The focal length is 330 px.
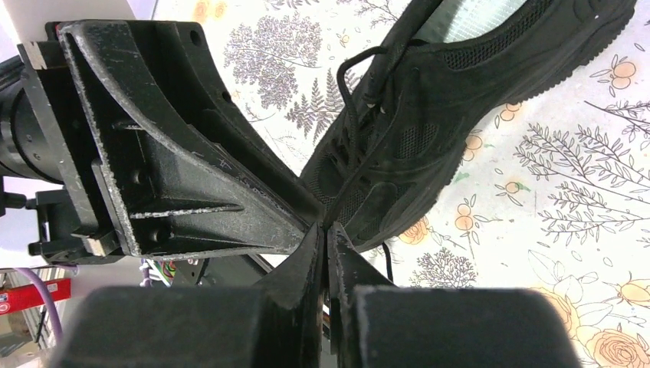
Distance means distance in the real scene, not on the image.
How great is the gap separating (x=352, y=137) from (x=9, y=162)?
0.598ft

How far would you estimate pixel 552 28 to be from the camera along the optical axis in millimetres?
160

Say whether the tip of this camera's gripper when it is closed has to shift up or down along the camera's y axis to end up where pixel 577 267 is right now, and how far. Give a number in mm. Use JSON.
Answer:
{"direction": "down", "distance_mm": 33}

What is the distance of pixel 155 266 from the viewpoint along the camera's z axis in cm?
48.9

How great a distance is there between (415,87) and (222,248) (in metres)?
0.128

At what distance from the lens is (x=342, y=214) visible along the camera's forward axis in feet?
0.770

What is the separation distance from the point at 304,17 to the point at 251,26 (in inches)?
3.23

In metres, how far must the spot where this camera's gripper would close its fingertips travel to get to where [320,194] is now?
0.092

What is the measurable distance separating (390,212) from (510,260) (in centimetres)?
9.2

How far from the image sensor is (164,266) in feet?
1.559

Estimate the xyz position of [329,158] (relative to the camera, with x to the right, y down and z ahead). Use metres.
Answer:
(0.001, -0.021, 0.237)

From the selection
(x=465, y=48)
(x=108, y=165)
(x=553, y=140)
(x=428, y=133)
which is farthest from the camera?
(x=553, y=140)

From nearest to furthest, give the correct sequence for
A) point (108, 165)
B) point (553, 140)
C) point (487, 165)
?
point (108, 165) < point (553, 140) < point (487, 165)

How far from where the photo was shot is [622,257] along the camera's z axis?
0.199 metres

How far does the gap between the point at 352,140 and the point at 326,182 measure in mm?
37

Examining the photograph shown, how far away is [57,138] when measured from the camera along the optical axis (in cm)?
13.1

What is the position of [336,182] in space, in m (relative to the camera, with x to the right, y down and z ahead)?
(0.006, -0.003, 0.230)

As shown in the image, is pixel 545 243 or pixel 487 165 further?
pixel 487 165

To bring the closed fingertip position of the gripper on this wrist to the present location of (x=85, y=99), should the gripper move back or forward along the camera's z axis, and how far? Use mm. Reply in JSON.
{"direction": "back", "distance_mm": 30}

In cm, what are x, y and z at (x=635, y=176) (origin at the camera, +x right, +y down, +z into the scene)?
(18.4, -0.7, 19.6)

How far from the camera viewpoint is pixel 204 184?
14.4 cm

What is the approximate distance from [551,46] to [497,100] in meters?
0.036

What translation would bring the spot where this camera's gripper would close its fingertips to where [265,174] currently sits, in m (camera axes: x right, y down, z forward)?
(-0.029, -0.025, 0.009)

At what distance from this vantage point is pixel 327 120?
0.324 m

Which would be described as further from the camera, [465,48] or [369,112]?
[369,112]

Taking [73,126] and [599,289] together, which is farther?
[599,289]

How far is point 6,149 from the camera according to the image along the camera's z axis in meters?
0.156
